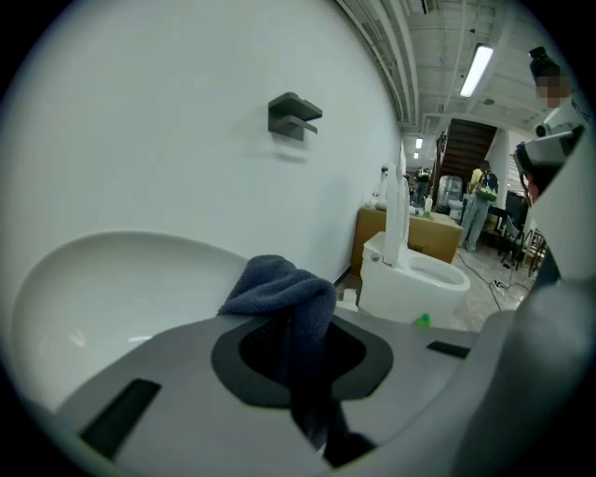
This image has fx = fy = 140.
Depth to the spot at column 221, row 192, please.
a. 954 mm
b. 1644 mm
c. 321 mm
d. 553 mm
c.
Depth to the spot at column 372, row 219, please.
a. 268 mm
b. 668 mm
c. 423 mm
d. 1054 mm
d.
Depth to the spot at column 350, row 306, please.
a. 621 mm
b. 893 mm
b.
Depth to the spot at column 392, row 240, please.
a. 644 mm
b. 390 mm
a.
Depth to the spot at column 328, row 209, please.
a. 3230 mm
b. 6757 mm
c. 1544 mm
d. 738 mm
d.
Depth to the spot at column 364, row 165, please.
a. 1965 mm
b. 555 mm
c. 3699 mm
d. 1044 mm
d.
